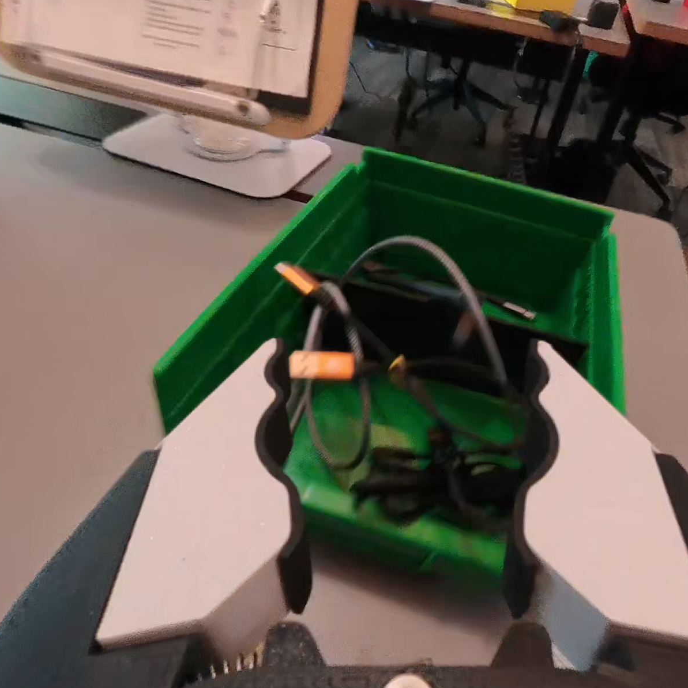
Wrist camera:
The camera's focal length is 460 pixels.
estimated depth of point <2, 394>:
13.3 in
point-to-point distance point <83, 124>–point <113, 48>:
8.1 in
point-to-point distance point <329, 336>–point <255, 211>:
10.0 in
distance from camera to point <83, 124>:
25.0 in
which farther point <685, 110> or point <329, 336>:
point <685, 110>
sensor-to-point <255, 211> distance:
20.4 in
